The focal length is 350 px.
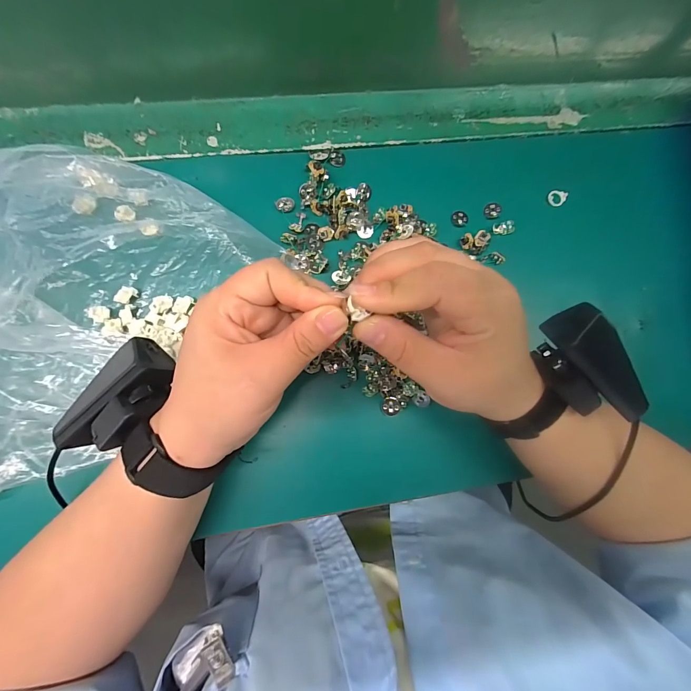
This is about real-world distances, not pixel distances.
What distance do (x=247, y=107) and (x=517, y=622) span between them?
0.417 meters

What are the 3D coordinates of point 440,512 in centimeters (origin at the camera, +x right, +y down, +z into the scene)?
(8.8, 15.5, 32.2)

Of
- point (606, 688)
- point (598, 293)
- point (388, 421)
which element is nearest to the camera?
point (606, 688)

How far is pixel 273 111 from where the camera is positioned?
29.8 cm

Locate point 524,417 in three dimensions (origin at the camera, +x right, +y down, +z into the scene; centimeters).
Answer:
(10.7, 4.3, 20.8)

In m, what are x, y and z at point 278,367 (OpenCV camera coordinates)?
(-0.032, 0.011, 0.165)

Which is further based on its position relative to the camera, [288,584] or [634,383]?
[288,584]

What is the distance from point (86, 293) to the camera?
0.895ft

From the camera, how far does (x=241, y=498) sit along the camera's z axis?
0.359 metres

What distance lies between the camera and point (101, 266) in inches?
10.79

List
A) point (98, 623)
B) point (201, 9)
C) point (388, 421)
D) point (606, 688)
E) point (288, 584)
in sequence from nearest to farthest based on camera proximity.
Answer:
point (606, 688), point (98, 623), point (288, 584), point (388, 421), point (201, 9)

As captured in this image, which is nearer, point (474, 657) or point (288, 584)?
point (474, 657)

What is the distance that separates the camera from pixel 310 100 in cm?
30.3

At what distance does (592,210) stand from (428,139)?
0.549ft

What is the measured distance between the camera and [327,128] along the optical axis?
30.1 centimetres

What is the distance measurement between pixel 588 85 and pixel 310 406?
42.6 cm

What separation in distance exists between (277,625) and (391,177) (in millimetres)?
345

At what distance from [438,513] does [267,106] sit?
392 millimetres

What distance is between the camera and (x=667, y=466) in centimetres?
24.4

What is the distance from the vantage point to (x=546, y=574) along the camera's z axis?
0.239m

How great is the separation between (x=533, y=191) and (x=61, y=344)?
0.403 meters

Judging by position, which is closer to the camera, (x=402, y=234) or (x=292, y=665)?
(x=292, y=665)

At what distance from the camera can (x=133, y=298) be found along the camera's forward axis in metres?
0.271
